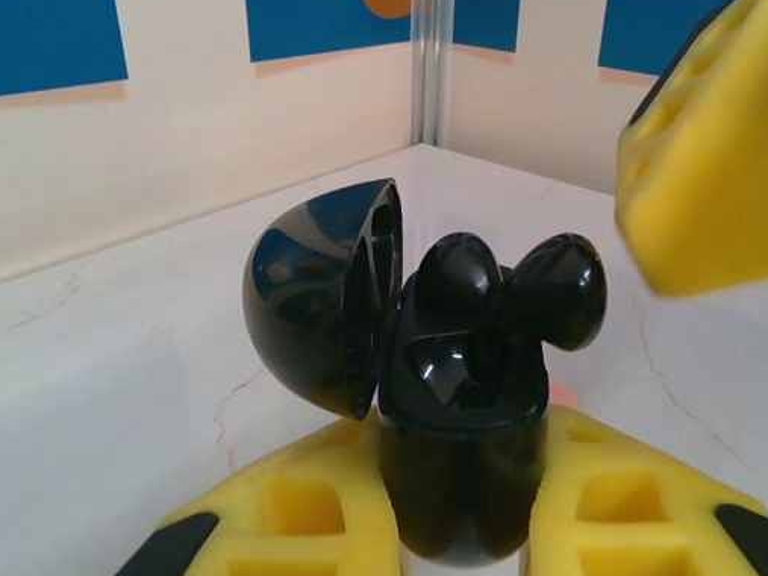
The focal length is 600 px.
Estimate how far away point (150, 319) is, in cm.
40.6
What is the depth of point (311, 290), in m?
0.06
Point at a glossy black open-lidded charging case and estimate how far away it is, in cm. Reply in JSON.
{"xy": [447, 344], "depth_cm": 7.7}
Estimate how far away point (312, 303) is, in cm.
6.2
